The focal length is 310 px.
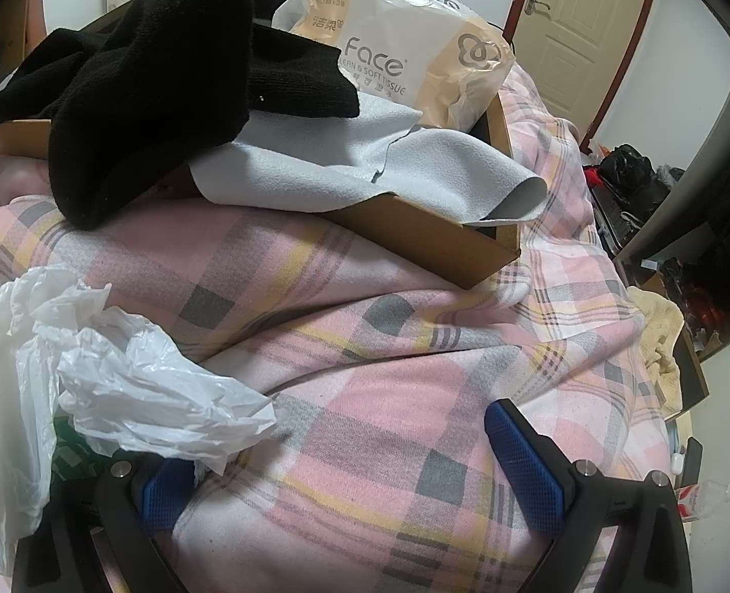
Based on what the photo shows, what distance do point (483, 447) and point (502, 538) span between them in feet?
0.10

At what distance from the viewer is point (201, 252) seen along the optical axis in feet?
0.24

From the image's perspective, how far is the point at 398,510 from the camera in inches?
2.52

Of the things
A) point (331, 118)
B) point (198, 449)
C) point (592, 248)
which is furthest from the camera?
point (592, 248)

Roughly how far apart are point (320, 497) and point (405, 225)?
0.267ft

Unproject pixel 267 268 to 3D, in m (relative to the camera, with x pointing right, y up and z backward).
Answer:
(-0.025, 0.008, -0.080)

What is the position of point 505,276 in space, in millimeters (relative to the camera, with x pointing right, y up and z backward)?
(60, 9, -124)

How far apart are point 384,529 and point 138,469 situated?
6.3 cm

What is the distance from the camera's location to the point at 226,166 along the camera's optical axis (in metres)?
0.07

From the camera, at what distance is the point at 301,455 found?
7.0 cm

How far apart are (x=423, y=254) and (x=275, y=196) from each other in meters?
0.05

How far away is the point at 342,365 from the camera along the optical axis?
0.09 metres

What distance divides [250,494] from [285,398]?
0.03m

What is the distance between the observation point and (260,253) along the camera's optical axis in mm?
79

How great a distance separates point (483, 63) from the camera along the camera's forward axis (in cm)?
12.0

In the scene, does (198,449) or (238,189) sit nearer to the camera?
(198,449)

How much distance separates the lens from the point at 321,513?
61mm

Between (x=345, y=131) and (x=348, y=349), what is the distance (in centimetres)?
8.2

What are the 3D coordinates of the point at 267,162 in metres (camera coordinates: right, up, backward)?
(-0.026, 0.037, -0.078)

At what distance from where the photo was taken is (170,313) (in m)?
0.07

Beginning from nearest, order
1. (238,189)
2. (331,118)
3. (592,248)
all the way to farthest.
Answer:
(238,189) < (331,118) < (592,248)

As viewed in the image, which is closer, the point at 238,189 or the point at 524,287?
the point at 238,189

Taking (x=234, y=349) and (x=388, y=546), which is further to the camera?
(x=234, y=349)
